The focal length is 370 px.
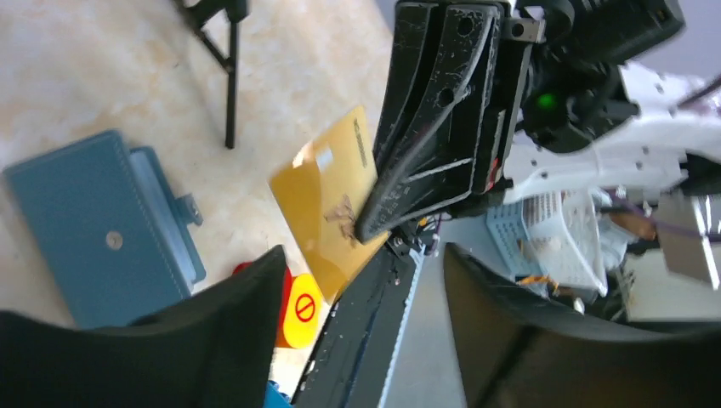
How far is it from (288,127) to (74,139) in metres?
0.194

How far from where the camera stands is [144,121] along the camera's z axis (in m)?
0.263

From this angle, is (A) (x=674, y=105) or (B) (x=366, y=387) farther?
(B) (x=366, y=387)

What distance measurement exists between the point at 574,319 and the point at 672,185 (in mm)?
462

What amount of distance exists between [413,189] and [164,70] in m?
0.222

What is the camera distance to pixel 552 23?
0.221m

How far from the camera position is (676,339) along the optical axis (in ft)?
0.136

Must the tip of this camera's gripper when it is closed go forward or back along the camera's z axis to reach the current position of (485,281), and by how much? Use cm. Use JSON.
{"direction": "back", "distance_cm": 4.7}

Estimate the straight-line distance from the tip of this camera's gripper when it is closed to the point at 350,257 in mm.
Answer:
37

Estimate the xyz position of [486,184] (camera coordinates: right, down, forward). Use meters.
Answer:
(0.070, -0.012, 0.215)

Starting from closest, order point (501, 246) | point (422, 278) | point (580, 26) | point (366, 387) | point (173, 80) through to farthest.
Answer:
1. point (580, 26)
2. point (173, 80)
3. point (366, 387)
4. point (422, 278)
5. point (501, 246)

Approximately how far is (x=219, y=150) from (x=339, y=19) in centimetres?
30.0

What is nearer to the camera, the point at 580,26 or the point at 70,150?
the point at 70,150

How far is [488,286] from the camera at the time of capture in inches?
3.84

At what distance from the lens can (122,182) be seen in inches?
7.54

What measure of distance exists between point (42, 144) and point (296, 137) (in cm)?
21.6

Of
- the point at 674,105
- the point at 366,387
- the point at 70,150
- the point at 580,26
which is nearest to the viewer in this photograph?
the point at 70,150

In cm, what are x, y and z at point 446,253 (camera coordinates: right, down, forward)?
(3.1, 1.9, 14.2)

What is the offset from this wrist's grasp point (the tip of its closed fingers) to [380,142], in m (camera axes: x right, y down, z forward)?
(0.007, -0.051, 0.040)

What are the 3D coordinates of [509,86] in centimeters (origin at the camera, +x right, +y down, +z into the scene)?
(7.6, -6.2, 19.3)

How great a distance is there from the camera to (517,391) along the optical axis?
2.98 inches

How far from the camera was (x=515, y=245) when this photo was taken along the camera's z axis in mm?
855

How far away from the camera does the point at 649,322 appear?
160.78 inches

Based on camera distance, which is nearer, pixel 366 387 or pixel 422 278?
pixel 366 387

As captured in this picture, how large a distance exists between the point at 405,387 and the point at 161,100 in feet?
1.373

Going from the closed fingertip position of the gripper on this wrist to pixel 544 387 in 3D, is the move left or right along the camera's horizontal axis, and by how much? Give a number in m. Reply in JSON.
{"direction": "right", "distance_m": 0.032}

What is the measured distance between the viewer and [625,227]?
1.664m
